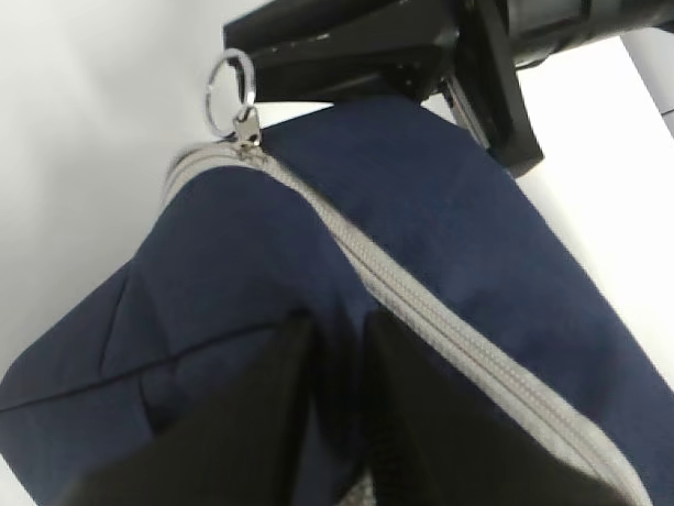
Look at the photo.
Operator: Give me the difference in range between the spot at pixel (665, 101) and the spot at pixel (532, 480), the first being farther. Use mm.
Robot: 594 millimeters
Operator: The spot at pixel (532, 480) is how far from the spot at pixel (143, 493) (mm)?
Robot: 41 millimeters
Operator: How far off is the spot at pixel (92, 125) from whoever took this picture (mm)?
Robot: 311 millimeters
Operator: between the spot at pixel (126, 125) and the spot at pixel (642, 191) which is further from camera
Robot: The spot at pixel (642, 191)
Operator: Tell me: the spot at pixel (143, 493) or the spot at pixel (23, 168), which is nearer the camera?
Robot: The spot at pixel (143, 493)
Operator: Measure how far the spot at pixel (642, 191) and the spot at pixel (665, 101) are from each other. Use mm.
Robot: 159 millimeters
